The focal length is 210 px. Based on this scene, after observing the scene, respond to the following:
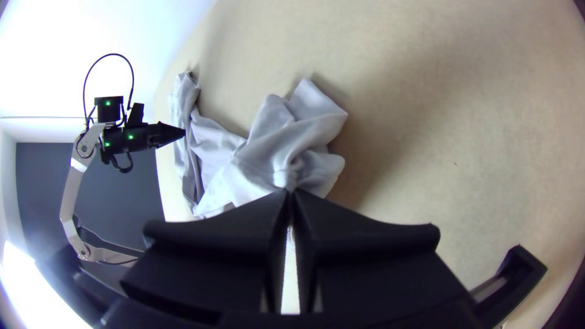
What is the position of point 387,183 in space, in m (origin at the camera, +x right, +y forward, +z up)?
(0.094, 0.187, -0.043)

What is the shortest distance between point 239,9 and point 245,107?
212mm

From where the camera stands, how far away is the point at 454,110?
14.3 cm

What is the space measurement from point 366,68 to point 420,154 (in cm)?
10.2

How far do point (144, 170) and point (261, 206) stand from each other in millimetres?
1899

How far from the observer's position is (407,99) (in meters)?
0.173

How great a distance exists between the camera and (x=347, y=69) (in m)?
0.213

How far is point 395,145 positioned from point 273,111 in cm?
12.6

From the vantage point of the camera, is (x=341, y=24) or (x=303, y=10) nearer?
(x=341, y=24)

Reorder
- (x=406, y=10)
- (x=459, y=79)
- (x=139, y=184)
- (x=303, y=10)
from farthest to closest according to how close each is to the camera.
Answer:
(x=139, y=184)
(x=303, y=10)
(x=406, y=10)
(x=459, y=79)

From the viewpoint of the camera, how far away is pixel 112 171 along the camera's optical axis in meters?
1.249

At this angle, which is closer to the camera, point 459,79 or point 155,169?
point 459,79

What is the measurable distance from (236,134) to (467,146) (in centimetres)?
31.2

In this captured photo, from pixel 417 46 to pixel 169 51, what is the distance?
71.3 cm

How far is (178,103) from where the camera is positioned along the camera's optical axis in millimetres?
505

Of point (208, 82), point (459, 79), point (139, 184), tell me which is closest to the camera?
point (459, 79)

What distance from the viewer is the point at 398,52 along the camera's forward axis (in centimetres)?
17.5

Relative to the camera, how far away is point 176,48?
1.905ft

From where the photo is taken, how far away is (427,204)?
15.9cm

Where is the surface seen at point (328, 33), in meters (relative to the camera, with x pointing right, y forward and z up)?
(0.044, 0.227, 0.127)

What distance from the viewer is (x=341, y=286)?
0.032 m

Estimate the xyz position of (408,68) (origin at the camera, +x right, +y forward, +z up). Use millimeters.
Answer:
(112, 171, 68)

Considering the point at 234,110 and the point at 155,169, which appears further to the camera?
the point at 155,169
